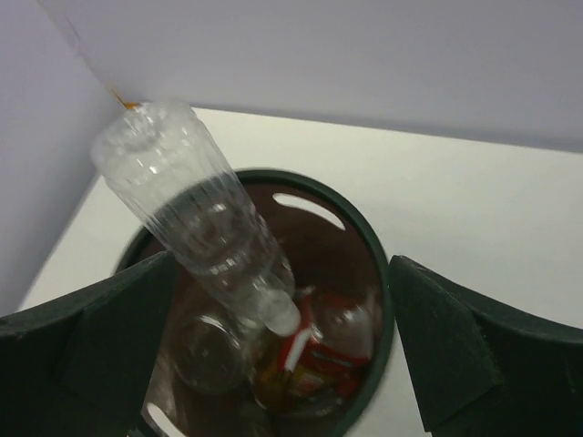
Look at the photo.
From the camera's view, is it untrue that the white cap at [280, 316] is not to the left of the bottle at [158, 158]? -> no
To keep the white cap at [280, 316] from colliding with the bottle at [158, 158], which sideways direction in the image should it not be moved, right or left? -> left
